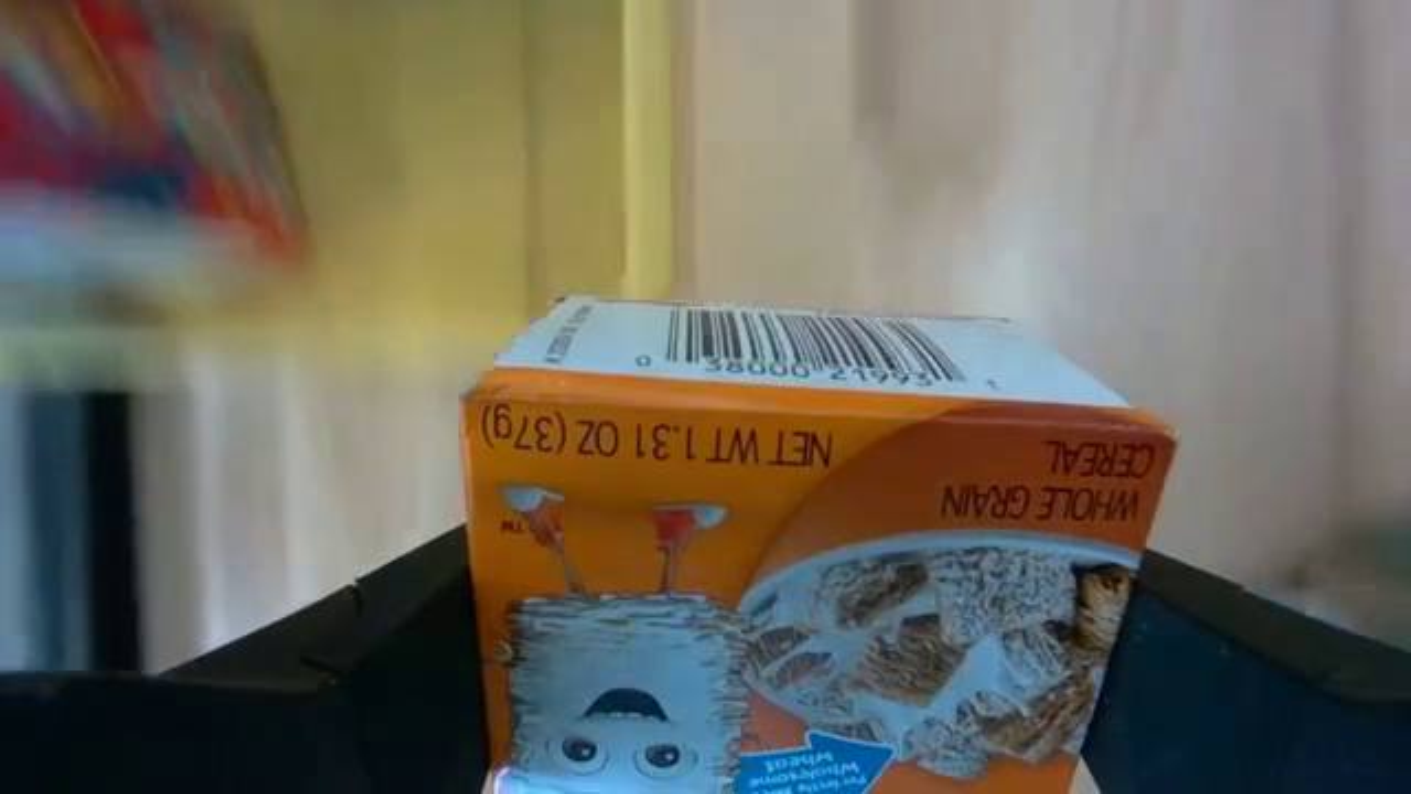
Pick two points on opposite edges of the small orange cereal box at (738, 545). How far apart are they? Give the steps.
True span ~ 6.8 cm
Edge pixels: (472, 545), (1145, 545)
Span in the image = 1145 - 472 = 673 px
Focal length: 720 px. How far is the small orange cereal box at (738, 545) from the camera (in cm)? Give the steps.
Distance = focal length * true span / span in the image = 720 * 6.8 / 673 = 7.3 cm
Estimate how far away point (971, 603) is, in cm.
7.4
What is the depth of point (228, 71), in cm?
19.9
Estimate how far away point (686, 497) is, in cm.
7.0
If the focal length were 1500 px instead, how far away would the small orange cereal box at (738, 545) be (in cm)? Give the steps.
Distance = focal length * true span / span in the image = 1500 * 6.8 / 673 = 15.2 cm
